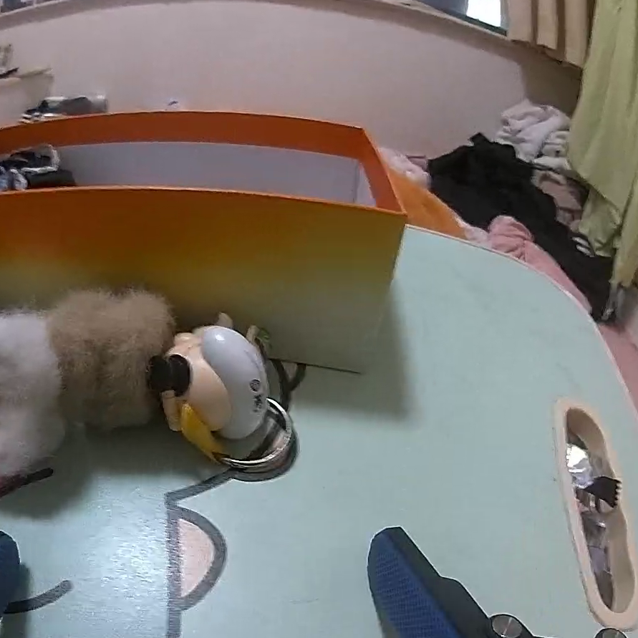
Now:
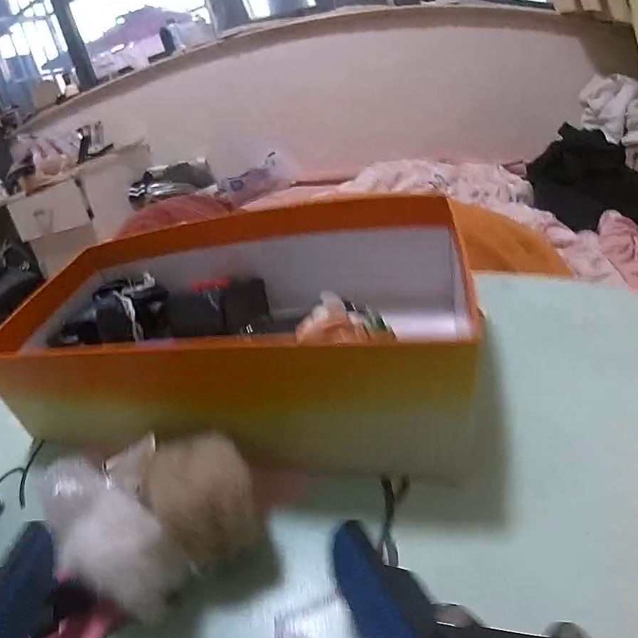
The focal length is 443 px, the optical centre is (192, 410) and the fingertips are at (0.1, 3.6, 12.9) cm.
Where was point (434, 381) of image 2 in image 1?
[357, 251]
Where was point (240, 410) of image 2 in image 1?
[144, 274]
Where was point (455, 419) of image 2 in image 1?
[369, 300]
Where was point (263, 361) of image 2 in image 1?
[181, 212]
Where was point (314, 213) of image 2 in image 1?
[229, 121]
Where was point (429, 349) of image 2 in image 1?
[358, 212]
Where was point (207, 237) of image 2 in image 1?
[116, 131]
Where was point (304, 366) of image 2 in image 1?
[222, 221]
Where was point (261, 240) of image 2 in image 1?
[171, 141]
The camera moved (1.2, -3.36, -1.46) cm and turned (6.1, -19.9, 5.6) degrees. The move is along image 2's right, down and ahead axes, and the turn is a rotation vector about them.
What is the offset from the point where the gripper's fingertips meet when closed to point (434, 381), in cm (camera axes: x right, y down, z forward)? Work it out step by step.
Same point in image 1: (357, 251)
Lens distortion: too large to triangulate
Depth by eye ≈ 11.6 cm
Right of the camera ≈ 7.1 cm
Down from the camera ≈ -0.9 cm
Offset = (right, down, depth) - fingertips = (7.1, -0.9, 11.6) - (0.1, 3.6, 12.9) = (7.0, -4.5, -1.3) cm
Between the fingers? no
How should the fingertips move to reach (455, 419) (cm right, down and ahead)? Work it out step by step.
Same point in image 1: (369, 300)
Lens distortion: too large to triangulate
Depth by eye ≈ 12.3 cm
Right of the camera ≈ 8.3 cm
Down from the camera ≈ 0.3 cm
Offset = (right, down, depth) - fingertips = (8.3, 0.3, 12.3) - (0.1, 3.6, 12.9) = (8.2, -3.3, -0.6) cm
Between the fingers? no
